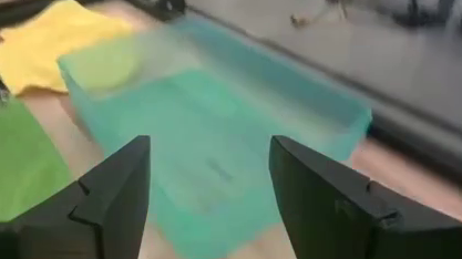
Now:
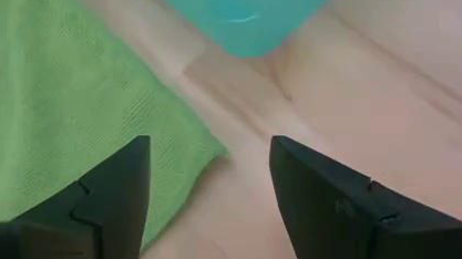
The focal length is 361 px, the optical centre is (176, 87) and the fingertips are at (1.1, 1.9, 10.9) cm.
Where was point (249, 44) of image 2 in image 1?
[198, 252]
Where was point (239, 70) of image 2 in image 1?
out of view
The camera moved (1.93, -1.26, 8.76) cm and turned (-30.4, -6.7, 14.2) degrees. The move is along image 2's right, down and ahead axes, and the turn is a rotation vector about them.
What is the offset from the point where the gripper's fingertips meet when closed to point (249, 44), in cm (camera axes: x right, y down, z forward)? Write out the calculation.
In image 1: (198, 252)
Lens distortion: small
With the camera's turn undone = (198, 252) rotated by (30.4, 6.7, -14.2) degrees = (252, 38)
Shift in y = 38 − 44 = -6 px, too small to triangulate
Depth by eye ≈ 17.6 cm
Right of the camera = (x − centre x) × depth / focal length = (249 − 176) × 17.6 / 361 = 3.6 cm
Down from the camera = (y − centre y) × depth / focal length = (44 − 87) × 17.6 / 361 = -2.1 cm
From the fingertips = (right, down, depth) − fingertips = (3.6, -2.1, 17.6) − (1.1, 1.9, 10.9) = (2.5, -4.0, 6.7) cm
Is that point where the fingertips would close? no
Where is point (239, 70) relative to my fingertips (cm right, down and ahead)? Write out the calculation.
In image 1: out of view, so can't triangulate
Depth by eye ≈ 18.5 cm
Right of the camera = (x − centre x) × depth / focal length = (239 − 176) × 18.5 / 361 = 3.2 cm
Down from the camera = (y − centre y) × depth / focal length = (70 − 87) × 18.5 / 361 = -0.9 cm
From the fingertips = (right, down, depth) − fingertips = (3.2, -0.9, 18.5) − (1.1, 1.9, 10.9) = (2.1, -2.8, 7.6) cm
Is that point where the fingertips would close? no
